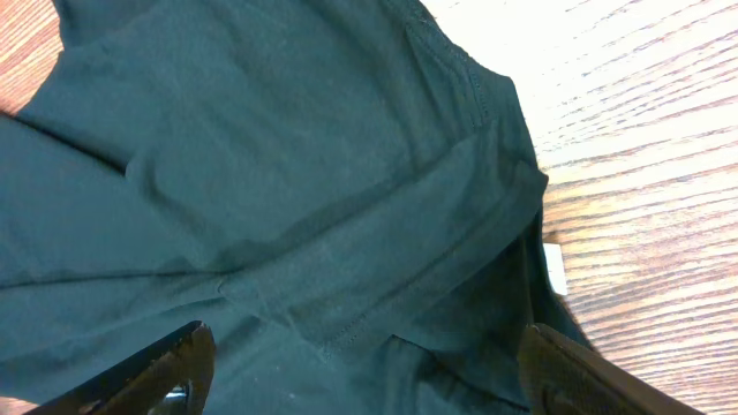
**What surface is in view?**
A light wood-grain surface

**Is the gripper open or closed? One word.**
Open

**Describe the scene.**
A crumpled dark teal garment or cloth lies spread over a wood-grain surface. A small white tag pokes out from its right side, and two dark gripper fingers reach in from the bottom of the view.

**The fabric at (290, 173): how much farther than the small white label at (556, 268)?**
It's 3.8 cm farther away.

